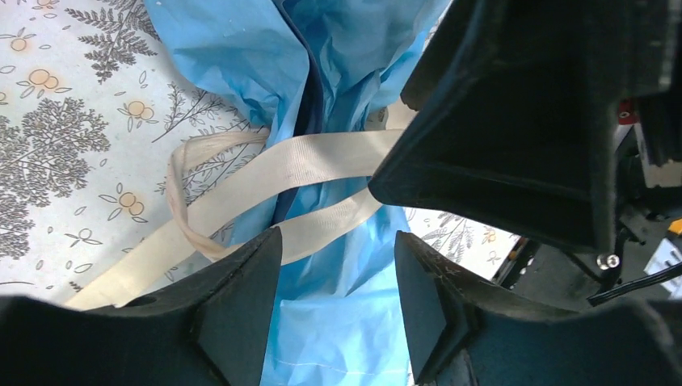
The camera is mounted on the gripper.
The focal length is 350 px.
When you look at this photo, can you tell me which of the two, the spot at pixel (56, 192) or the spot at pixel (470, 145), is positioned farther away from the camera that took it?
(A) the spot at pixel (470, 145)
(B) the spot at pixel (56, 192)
(B) the spot at pixel (56, 192)
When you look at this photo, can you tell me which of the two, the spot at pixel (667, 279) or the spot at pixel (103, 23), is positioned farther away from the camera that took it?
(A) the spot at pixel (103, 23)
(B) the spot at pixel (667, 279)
(B) the spot at pixel (667, 279)
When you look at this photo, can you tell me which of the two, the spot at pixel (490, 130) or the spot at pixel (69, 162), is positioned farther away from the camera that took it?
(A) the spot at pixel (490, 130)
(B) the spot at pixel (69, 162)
(B) the spot at pixel (69, 162)
